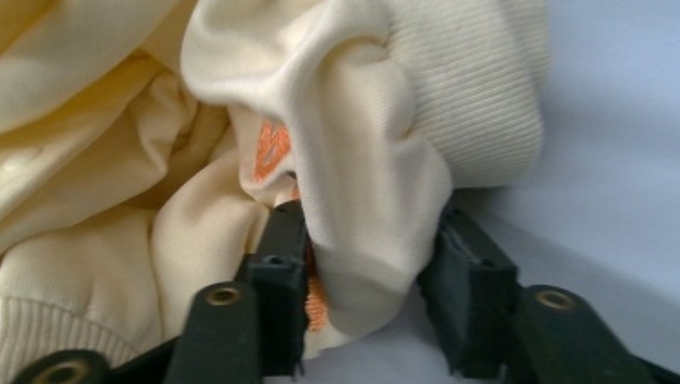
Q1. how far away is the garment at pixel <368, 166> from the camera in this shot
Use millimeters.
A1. The garment at pixel <368, 166> sits about 83 mm away.

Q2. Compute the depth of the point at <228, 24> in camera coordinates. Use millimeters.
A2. It's 94 mm away.

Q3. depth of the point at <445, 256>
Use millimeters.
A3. Estimated at 82 mm.

